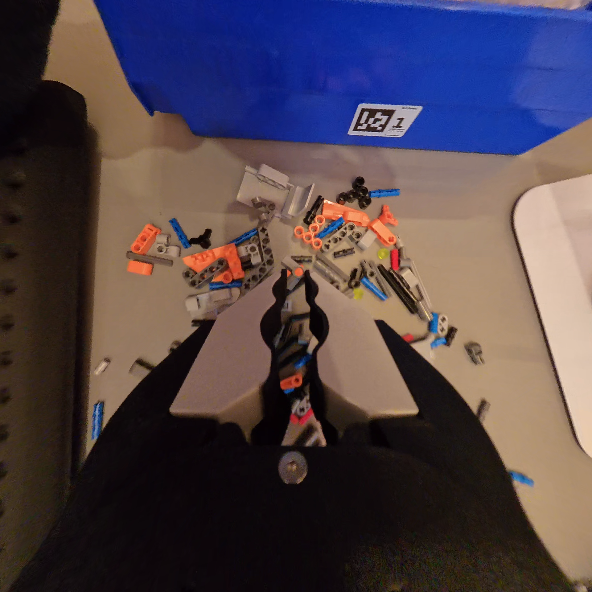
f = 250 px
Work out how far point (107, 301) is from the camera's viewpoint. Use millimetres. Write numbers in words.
One hundred eighty millimetres
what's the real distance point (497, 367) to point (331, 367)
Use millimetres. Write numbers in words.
One hundred ninety-three millimetres
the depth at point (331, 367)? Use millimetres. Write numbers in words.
Seventy-five millimetres
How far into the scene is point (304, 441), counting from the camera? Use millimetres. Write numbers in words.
One hundred eighty-two millimetres
